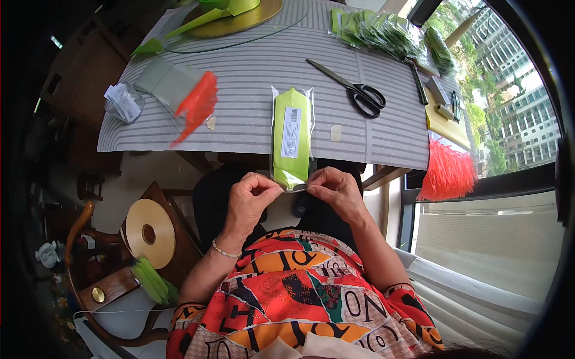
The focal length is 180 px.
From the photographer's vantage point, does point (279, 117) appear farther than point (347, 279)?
Yes

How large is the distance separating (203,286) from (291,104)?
37.6cm

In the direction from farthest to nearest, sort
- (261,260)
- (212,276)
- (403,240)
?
(403,240) → (261,260) → (212,276)

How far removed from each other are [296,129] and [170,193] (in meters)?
0.753

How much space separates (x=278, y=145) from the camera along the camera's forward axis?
0.328 m

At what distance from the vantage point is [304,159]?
1.106ft

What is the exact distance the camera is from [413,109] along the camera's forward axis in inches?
14.41

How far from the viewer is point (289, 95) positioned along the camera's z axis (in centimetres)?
32.3

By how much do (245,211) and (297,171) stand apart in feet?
0.398

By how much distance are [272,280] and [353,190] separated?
0.198 metres

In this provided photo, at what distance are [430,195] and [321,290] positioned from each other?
1.190ft

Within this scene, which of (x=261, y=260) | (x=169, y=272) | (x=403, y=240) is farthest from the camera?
(x=403, y=240)

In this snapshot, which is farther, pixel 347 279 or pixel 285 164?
pixel 285 164

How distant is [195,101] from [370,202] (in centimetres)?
110.7

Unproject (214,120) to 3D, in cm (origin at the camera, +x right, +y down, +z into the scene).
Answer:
(-15.0, -11.7, 32.8)

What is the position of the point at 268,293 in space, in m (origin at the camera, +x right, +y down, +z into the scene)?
(-0.031, 0.160, 0.220)

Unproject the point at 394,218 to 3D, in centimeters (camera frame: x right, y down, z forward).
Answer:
(67.3, 24.9, 103.0)

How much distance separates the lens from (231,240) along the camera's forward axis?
27.8cm

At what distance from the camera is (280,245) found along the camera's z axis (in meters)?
0.343

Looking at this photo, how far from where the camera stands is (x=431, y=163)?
0.343 metres

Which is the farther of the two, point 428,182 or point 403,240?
point 403,240

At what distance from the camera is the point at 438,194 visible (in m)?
0.357

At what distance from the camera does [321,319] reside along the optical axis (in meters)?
0.177
